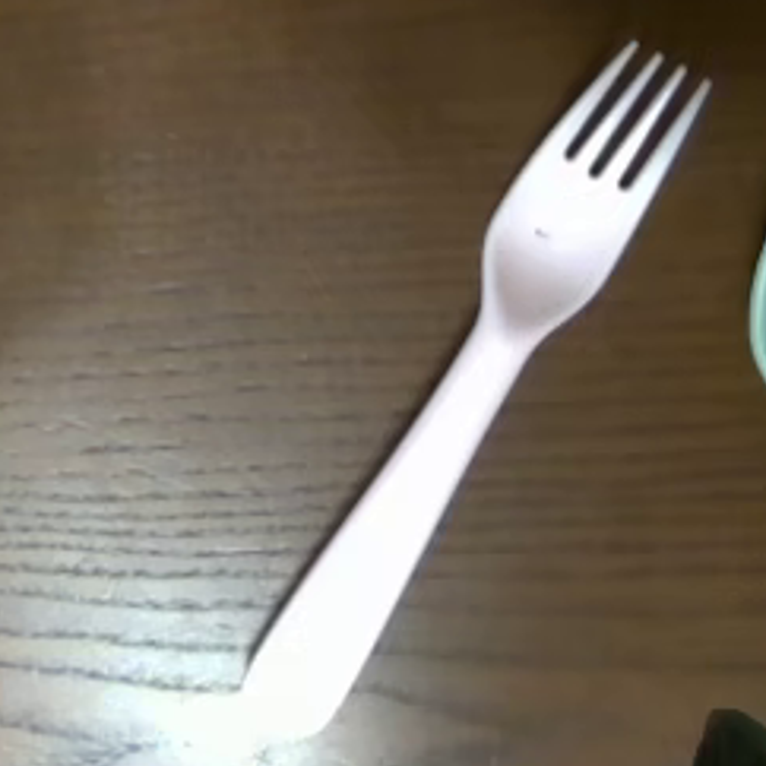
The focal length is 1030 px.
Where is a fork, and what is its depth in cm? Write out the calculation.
Location: (571, 210)
Endpoints: (259, 731), (661, 61)
Apparent size = sqrt((661 - 259)^2 + (731 - 61)^2) = 781 px
Physical size ≈ 16.6 cm
Distance from the camera = focal length * physical size / apparent size = 1030 * 16.6 / 781 = 21.9 cm
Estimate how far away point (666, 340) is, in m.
0.210
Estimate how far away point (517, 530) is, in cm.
22.2
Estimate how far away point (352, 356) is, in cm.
21.4
